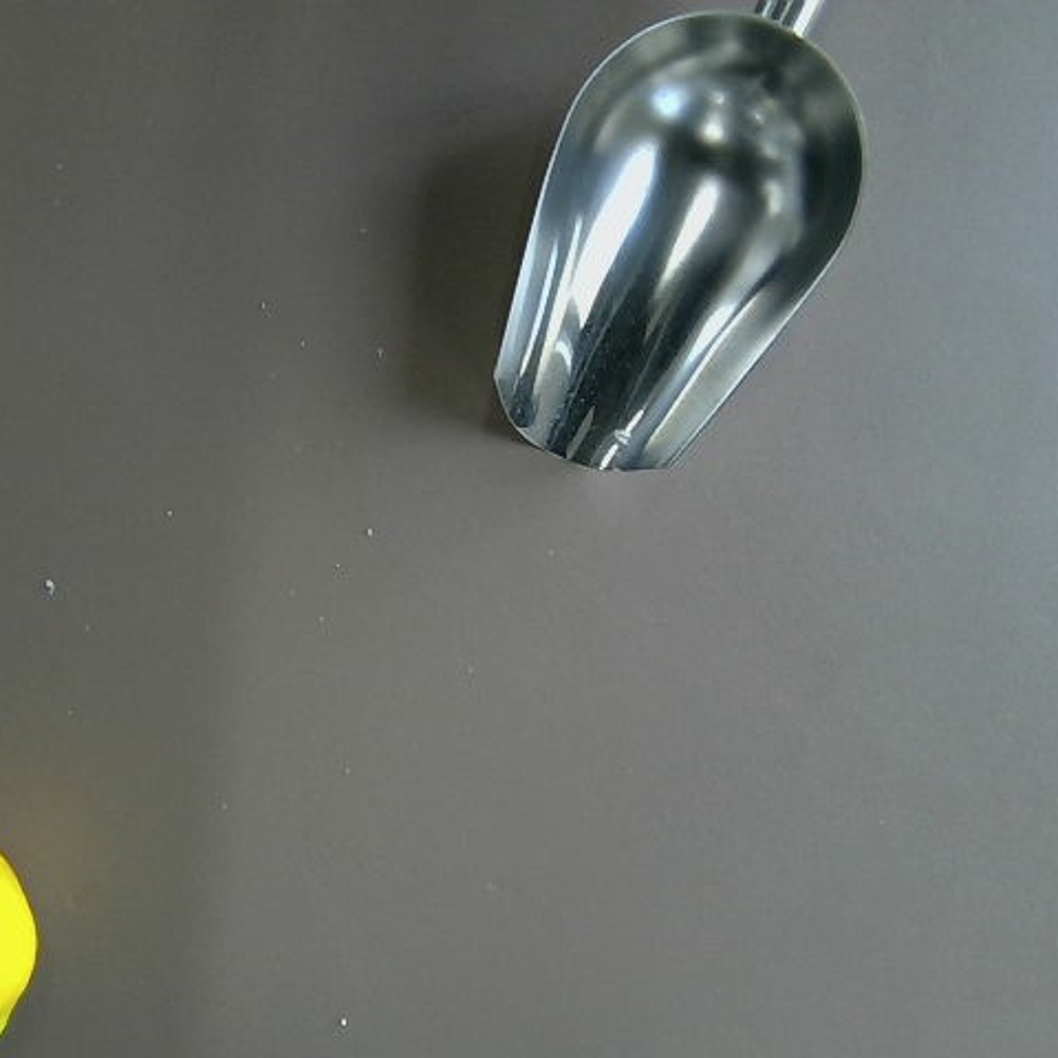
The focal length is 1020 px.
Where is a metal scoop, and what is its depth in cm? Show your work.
Pixel: (699, 188)
Edges: (544, 180), (822, 273)
Apparent span = sqrt((822 - 544)**2 + (273 - 180)**2) = 293 px
True span ~ 9.5 cm
Distance from the camera = focal length * true span / apparent span = 1020 * 9.5 / 293 = 33.1 cm
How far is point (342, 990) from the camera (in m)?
0.375
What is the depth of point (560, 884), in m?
0.376
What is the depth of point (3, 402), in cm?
35.3
